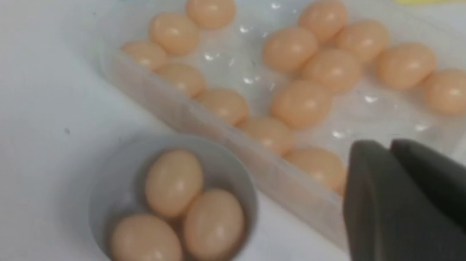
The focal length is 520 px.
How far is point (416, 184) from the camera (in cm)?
9.2
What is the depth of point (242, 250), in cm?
36.2
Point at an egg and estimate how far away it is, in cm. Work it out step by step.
Pixel: (146, 247)
Edges: (110, 246), (180, 246)
Span in pixels = 180 − 110 = 70 px
Actual span ≈ 4.8 cm
Depth = focal length × actual span / span in pixels = 520 × 4.8 / 70 = 35.7 cm
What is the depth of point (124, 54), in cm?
46.9
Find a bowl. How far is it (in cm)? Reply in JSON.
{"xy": [117, 198], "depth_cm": 39.8}
